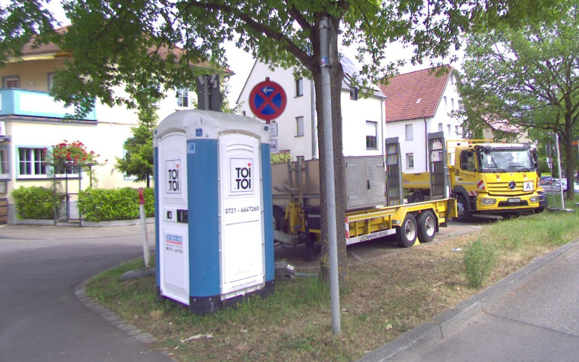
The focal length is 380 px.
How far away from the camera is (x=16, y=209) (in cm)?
1503

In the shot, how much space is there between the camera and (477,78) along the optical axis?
54.4 feet

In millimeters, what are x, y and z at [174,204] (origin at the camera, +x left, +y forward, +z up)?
(1366, 4639, -267)

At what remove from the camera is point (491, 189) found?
1255 cm

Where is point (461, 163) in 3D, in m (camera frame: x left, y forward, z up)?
(-6.27, 13.78, 0.62)

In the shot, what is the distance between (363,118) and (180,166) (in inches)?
1060

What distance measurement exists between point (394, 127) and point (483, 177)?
1142 inches

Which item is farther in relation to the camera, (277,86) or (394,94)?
(394,94)

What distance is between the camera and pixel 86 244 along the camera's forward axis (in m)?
10.6

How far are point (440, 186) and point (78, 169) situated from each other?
500 inches

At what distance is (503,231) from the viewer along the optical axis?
30.5 ft

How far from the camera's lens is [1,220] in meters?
14.9

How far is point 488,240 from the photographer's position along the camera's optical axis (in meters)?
8.12

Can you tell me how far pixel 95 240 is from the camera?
11.6 meters

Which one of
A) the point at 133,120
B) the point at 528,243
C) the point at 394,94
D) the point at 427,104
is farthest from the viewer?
the point at 394,94

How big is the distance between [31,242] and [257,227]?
27.0ft

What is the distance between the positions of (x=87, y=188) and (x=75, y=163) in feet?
3.27

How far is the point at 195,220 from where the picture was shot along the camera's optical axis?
4.29 meters

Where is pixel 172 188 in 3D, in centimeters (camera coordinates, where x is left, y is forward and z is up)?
(139, 462, -8)

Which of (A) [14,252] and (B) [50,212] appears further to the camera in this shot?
(B) [50,212]

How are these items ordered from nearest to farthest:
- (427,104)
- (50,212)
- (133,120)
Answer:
1. (50,212)
2. (133,120)
3. (427,104)

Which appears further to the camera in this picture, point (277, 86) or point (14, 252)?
point (14, 252)

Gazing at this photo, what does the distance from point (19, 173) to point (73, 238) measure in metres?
5.20
